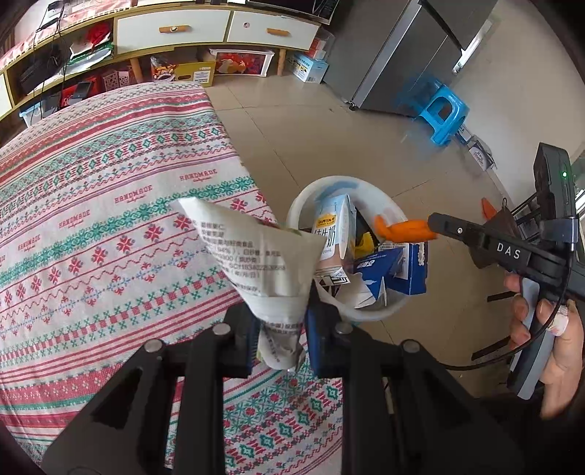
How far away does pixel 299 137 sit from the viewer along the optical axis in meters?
0.81

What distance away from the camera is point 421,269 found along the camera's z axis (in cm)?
20.1

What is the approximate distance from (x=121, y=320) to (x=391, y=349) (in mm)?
175

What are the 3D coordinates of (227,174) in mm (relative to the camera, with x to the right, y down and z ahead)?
(-59, -59, 228)

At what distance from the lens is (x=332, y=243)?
23.9 centimetres

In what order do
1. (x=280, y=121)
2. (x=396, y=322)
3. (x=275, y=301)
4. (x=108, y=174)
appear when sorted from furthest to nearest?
(x=280, y=121) > (x=396, y=322) > (x=108, y=174) > (x=275, y=301)

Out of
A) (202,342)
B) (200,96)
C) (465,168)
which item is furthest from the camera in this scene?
(465,168)

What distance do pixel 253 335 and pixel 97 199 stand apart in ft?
0.66

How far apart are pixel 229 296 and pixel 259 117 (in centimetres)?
80.8

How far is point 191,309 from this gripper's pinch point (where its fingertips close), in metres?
0.07

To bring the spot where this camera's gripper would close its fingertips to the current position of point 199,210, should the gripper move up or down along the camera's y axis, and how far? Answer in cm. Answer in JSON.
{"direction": "up", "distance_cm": 4.2}

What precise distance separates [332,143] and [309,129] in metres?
0.11

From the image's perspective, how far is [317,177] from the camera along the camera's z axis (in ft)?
2.40

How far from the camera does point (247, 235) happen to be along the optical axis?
0.08 metres

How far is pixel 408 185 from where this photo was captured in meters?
0.92

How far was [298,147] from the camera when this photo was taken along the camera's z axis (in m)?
0.78

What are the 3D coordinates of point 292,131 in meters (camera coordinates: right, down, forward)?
(0.037, -0.385, 0.820)

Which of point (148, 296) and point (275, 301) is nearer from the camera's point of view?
point (275, 301)

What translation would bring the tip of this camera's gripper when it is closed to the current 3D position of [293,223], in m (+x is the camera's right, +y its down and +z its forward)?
(0.012, -0.041, 0.104)

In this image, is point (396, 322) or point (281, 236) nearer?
point (281, 236)

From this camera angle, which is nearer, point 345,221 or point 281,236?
point 281,236

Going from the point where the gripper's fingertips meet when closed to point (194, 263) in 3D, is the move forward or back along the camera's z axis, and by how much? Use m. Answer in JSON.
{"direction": "forward", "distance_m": 0.039}

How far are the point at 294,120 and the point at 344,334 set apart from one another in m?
0.93

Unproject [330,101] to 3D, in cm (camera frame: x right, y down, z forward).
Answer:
(26.4, -70.8, 107.9)

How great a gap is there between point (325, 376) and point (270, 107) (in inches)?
38.87

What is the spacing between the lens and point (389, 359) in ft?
0.21

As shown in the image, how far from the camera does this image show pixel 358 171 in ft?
2.71
